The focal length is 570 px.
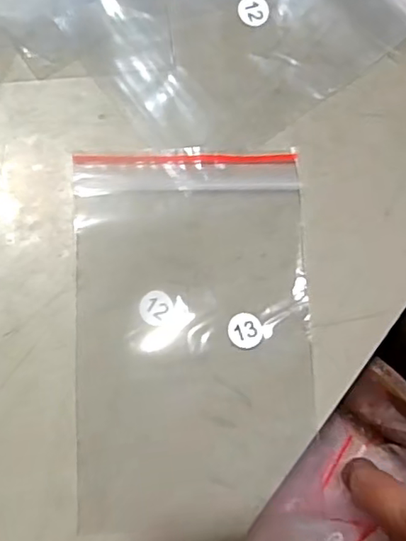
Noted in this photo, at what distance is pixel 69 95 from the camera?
17.1 cm

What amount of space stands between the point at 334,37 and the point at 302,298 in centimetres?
8.6

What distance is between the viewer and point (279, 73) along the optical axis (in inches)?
7.25

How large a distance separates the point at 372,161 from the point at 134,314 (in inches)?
3.55

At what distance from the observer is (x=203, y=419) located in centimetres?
16.4

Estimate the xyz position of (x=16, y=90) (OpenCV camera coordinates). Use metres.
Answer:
(-0.058, -0.056, 0.168)

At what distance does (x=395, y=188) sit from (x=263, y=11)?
0.071 metres

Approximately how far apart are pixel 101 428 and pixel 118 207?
6.4 cm

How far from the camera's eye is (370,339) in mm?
177

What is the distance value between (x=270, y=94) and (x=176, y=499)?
0.125m

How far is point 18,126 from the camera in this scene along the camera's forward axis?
0.168 meters

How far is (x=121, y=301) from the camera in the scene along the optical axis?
16.3 centimetres

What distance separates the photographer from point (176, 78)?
0.176 m

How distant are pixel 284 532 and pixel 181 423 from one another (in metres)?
0.149

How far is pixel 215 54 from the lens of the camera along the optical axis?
180 millimetres

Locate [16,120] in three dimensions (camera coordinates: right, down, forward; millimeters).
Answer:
(-58, -47, 168)

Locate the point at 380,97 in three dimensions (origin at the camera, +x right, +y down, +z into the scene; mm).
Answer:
(55, -56, 190)

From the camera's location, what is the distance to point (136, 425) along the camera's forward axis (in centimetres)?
15.9
